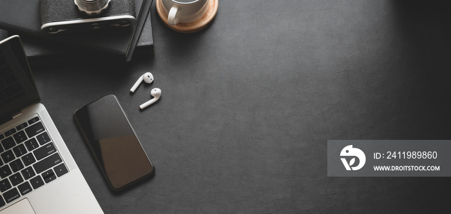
depth of the laptop key at pixel (47, 163)
116 cm
Is the smartphone less than 51 cm out from the lens?
No
how far between the laptop key at pixel (47, 163) and the smartphone at pixel (113, 142)
11 cm
For this image, determine the depth of pixel (380, 66).
126 cm
What is the depth value of pixel (104, 156)?
119 cm
